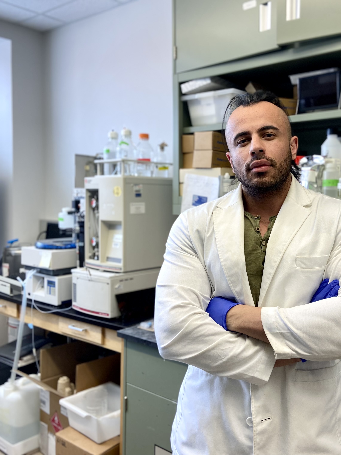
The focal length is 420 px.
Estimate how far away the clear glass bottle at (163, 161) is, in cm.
253.5
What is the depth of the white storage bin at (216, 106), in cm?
202.0
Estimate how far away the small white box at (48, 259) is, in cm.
236.1
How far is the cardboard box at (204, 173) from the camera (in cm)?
198.5
